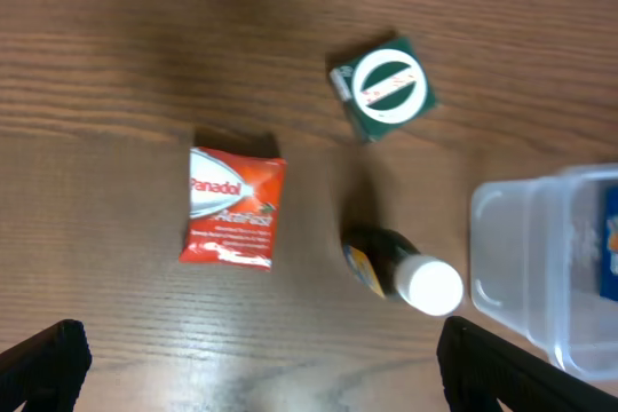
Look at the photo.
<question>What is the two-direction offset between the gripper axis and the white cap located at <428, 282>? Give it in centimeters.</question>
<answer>right: 9.8 centimeters, then down: 5.7 centimeters</answer>
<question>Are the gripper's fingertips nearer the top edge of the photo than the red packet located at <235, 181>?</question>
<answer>no</answer>
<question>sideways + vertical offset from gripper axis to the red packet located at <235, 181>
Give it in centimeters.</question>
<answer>left: 1.4 centimeters, then down: 3.1 centimeters</answer>
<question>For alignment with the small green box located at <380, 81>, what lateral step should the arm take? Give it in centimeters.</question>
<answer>right: 9.8 centimeters</answer>
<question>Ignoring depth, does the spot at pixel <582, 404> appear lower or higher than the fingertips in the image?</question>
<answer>lower</answer>
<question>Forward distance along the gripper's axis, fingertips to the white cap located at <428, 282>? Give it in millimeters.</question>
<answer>98 millimeters</answer>
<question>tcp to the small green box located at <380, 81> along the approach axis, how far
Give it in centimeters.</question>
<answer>23.2 centimeters</answer>
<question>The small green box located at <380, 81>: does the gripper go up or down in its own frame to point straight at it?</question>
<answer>up</answer>
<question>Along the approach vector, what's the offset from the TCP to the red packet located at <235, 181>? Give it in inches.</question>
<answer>7.2 inches</answer>
